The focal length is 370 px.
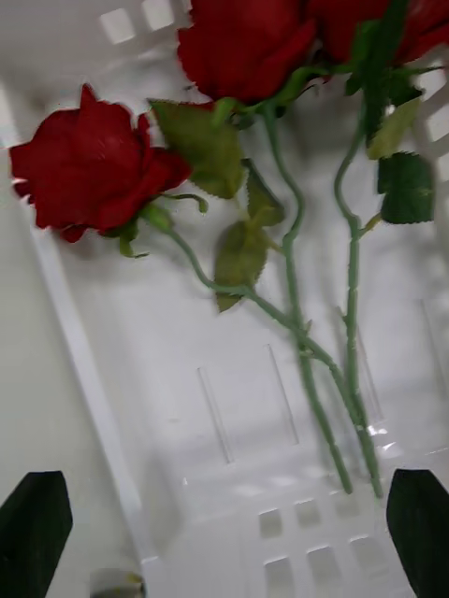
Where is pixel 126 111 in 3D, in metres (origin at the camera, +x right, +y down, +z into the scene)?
(-0.048, -0.097, 0.187)

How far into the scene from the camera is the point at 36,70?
224 millimetres

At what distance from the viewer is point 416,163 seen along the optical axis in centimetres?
16.7

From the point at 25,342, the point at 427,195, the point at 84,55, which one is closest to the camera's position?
the point at 427,195

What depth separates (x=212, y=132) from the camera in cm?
21.7

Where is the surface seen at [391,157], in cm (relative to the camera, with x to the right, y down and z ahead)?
(8.2, -6.8, 17.4)

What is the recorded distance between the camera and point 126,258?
9.75 inches

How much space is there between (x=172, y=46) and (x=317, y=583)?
0.325 meters

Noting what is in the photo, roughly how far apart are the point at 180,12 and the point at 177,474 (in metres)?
0.295

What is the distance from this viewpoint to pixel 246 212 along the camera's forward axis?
0.776 ft

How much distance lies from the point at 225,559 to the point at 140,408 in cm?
10.6

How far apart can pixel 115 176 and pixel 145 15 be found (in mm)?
108

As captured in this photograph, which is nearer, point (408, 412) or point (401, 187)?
point (401, 187)

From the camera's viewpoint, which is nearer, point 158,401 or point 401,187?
point 401,187

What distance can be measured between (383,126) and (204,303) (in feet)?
0.473

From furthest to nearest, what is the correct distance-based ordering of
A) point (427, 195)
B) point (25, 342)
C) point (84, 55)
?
1. point (25, 342)
2. point (84, 55)
3. point (427, 195)

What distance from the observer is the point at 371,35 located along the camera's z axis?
15.6 centimetres

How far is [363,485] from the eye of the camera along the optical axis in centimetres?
24.5

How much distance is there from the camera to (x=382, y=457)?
248 millimetres

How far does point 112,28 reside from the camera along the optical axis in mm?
212

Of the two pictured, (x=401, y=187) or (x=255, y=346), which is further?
(x=255, y=346)

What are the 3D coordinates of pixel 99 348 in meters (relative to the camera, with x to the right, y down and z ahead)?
(-0.078, 0.031, 0.239)

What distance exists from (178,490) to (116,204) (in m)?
0.198
